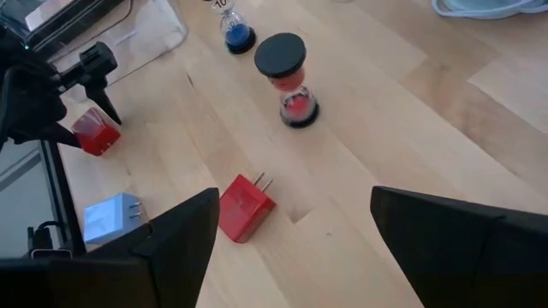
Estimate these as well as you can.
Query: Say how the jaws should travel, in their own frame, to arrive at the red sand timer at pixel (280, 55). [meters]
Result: left by 0.004, then up by 0.051, then forward by 0.163
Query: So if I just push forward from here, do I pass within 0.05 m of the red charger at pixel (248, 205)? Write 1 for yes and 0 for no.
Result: 0
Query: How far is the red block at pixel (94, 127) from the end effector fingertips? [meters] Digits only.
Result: 0.381
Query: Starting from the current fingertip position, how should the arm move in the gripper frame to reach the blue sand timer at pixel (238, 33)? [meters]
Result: left by 0.059, then up by 0.075, then forward by 0.320
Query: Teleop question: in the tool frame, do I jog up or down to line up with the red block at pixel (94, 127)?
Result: down
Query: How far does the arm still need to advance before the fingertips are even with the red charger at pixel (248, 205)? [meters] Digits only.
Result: 0.147
